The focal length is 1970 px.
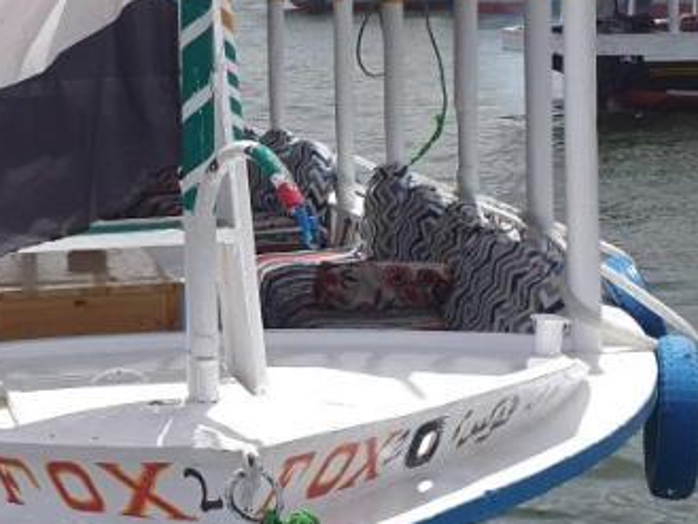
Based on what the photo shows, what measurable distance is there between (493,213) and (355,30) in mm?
4220

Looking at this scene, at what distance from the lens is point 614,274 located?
9.09 meters

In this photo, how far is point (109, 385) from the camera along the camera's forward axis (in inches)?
265

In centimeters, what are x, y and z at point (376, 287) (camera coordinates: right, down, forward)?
(12, 11, 871)

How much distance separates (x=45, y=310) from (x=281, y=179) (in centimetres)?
122

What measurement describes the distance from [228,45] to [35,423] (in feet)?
4.39

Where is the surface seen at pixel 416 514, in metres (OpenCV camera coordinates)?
(0.20, 0.74, 5.85)

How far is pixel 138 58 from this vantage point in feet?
19.1

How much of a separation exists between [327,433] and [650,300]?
319 cm

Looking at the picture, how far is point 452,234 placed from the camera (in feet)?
32.3

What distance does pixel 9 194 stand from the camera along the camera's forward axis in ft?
18.7

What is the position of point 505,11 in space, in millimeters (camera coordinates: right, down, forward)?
(5602, -8992, 70746)

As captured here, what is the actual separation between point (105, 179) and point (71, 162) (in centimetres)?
12

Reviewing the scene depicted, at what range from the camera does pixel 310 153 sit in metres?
13.9

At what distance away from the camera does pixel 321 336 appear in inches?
286

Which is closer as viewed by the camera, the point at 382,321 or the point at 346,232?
the point at 382,321

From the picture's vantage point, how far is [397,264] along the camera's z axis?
29.0ft

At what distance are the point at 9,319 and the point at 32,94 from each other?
2.04m

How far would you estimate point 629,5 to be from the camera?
131 feet
